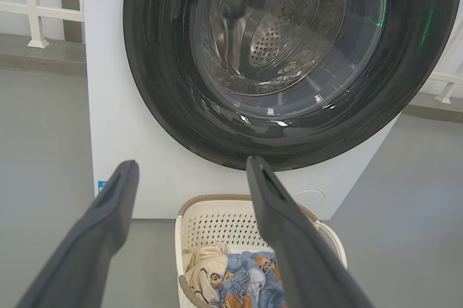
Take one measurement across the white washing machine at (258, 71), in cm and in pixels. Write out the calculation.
True size ≈ 52.3 cm
Opposite edges: (87, 71), (430, 71)
Apparent size = 430 - 87 = 343 px
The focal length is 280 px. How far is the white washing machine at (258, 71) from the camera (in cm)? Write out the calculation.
Depth = focal length × true size / apparent size = 280 × 52.3 / 343 = 42.7 cm
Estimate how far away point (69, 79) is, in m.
1.138
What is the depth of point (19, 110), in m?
0.899
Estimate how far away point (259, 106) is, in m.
0.505
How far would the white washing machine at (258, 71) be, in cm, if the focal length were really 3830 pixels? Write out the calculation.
Depth = focal length × true size / apparent size = 3830 × 52.3 / 343 = 584.0 cm
